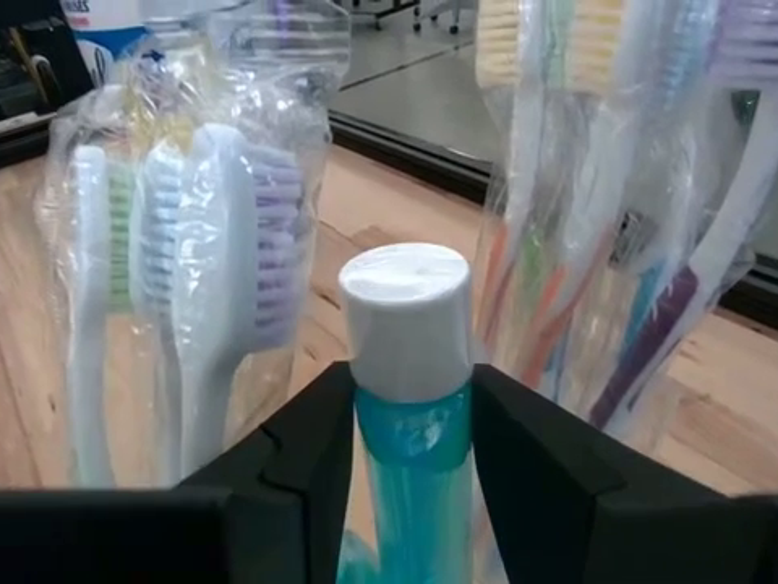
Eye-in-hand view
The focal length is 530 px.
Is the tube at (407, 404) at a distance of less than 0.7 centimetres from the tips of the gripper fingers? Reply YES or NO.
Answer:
NO
